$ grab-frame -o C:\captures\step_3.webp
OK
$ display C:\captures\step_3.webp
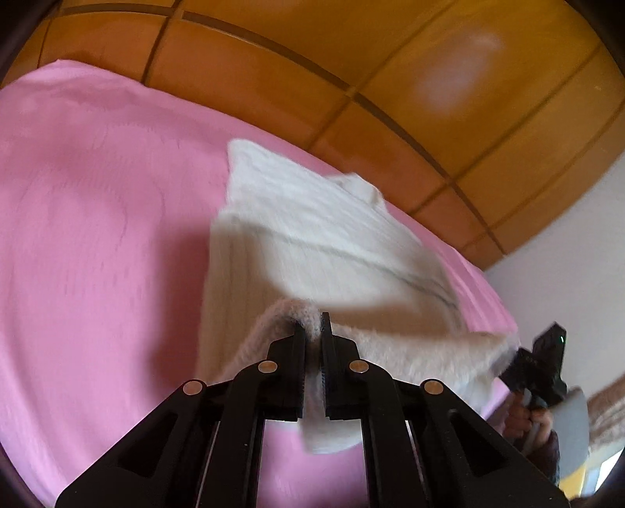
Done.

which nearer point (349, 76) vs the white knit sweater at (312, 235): white knit sweater at (312, 235)
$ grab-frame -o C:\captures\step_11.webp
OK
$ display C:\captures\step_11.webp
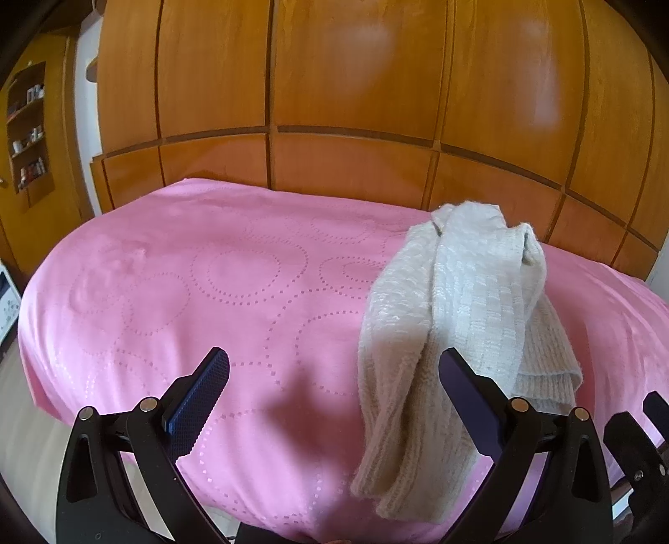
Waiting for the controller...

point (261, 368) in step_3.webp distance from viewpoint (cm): 7.6
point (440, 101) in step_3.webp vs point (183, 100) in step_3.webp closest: point (183, 100) in step_3.webp
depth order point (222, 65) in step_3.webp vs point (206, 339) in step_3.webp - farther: point (222, 65) in step_3.webp
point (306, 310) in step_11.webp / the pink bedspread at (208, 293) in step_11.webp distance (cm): 11.6
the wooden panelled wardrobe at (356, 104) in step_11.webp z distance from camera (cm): 36.4
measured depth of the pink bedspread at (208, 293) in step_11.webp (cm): 27.2
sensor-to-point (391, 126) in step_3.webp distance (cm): 45.4
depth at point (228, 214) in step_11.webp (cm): 38.0
